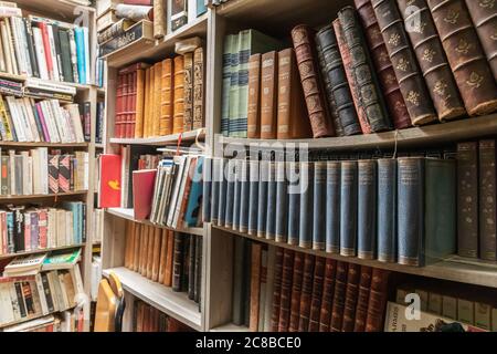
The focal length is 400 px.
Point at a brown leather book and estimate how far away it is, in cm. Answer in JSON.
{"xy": [363, 72], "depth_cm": 82.0}
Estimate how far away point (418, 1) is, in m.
0.749
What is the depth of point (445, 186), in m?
0.776
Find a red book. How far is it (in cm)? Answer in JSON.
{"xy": [109, 181], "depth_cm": 162.9}
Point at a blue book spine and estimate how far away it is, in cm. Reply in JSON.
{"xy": [410, 209], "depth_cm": 73.6}
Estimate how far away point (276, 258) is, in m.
1.082
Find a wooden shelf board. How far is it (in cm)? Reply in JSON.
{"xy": [159, 297], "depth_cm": 135.1}
